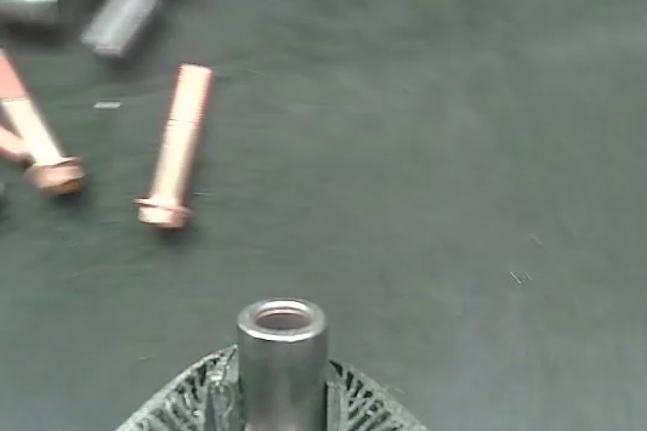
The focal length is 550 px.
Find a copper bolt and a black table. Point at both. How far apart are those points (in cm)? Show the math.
Copper bolt: at (175, 143), depth ≈ 26.7 cm
Black table: at (489, 220), depth ≈ 25.6 cm
Gap in the image plane ≈ 15.3 cm
Depth gap = 26.7 − 25.6 = 1.1 cm
Total distance = √(gap in the image plane² + depth gap²) = √(15.3² + 1.1²) = 15.3 cm
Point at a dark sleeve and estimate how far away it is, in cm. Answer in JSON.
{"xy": [283, 412], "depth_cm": 11.8}
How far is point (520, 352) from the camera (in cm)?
25.3
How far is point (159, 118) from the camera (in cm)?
27.5
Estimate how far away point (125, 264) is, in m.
0.275
